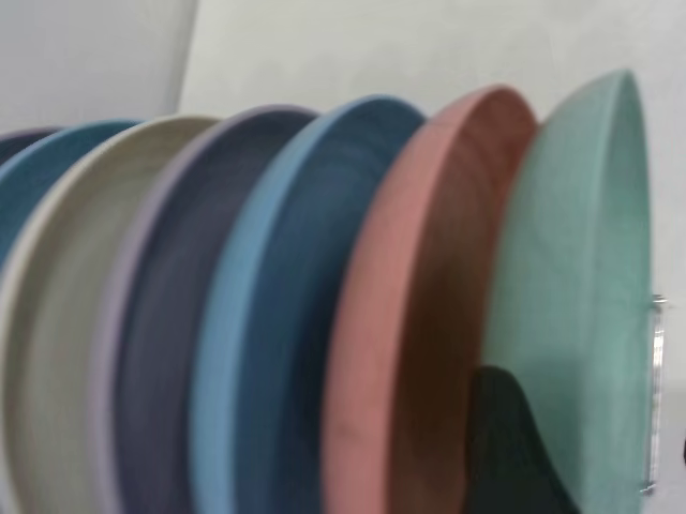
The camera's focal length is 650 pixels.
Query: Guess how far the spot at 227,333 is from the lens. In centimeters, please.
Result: About 16.6 cm
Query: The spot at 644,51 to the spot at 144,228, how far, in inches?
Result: About 10.4 in
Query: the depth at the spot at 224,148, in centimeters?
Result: About 22.2 cm
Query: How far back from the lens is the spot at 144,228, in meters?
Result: About 0.189 m
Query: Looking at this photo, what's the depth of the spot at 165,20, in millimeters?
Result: About 449 mm
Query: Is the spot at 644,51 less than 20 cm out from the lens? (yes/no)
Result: No
